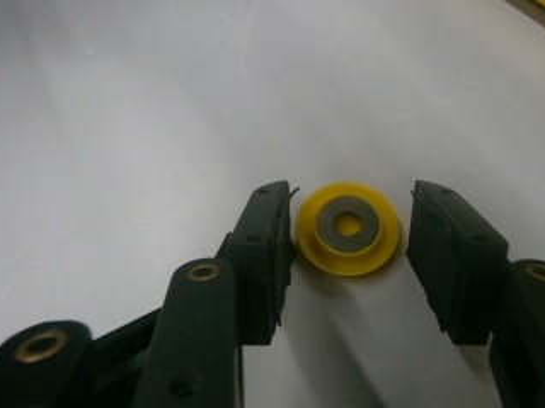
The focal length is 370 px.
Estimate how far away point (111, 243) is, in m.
0.109
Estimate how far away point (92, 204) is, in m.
0.116
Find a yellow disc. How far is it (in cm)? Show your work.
Location: (348, 225)
Edges: (297, 229), (399, 229)
Span in the image = 399 - 297 = 102 px
Actual span ~ 2.9 cm
Distance from the camera = focal length * actual span / span in the image = 370 * 2.9 / 102 = 10.5 cm
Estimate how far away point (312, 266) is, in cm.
10.6
